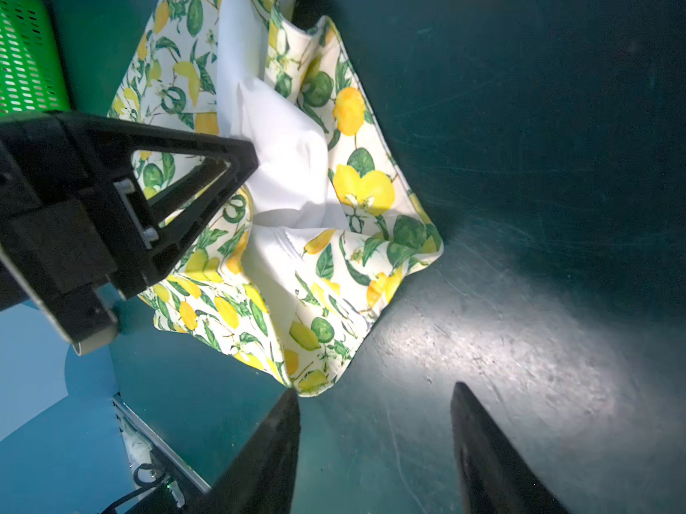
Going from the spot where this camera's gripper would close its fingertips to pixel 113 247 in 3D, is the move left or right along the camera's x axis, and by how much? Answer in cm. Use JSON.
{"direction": "left", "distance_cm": 9.2}

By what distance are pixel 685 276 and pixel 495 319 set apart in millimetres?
64

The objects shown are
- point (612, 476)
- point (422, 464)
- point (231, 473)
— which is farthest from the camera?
point (422, 464)

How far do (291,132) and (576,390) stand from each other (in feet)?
0.560

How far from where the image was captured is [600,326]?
103mm

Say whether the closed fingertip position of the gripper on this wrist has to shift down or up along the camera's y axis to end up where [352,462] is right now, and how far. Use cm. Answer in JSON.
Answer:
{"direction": "down", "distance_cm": 9.4}

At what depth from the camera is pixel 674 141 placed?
0.080m

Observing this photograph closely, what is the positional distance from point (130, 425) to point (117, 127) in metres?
0.711

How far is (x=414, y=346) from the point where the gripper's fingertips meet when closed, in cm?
7.1

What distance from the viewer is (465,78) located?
114mm

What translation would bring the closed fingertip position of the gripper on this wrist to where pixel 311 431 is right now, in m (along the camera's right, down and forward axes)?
(-0.031, 0.085, 0.144)

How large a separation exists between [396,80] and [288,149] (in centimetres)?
6.5

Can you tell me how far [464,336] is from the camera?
140 mm

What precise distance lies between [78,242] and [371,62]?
0.136 meters

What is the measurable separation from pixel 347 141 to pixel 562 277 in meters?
0.118

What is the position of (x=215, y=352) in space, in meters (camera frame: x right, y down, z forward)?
(-0.132, 0.093, 0.321)

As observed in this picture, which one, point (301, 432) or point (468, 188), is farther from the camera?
point (301, 432)

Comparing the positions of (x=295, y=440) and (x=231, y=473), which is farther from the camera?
(x=295, y=440)

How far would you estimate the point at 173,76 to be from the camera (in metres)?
0.214

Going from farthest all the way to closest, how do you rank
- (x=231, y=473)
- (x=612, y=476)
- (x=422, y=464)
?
(x=422, y=464) > (x=612, y=476) > (x=231, y=473)

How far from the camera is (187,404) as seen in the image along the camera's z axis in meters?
0.408

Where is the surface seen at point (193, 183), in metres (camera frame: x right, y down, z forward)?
(-0.074, -0.035, 0.149)

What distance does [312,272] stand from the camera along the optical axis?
15.8 cm

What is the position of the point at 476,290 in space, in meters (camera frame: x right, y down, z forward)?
(0.063, 0.015, 0.131)

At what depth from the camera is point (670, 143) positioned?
80 millimetres

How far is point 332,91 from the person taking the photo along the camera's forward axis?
154 millimetres

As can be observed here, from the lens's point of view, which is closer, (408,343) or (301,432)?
(408,343)
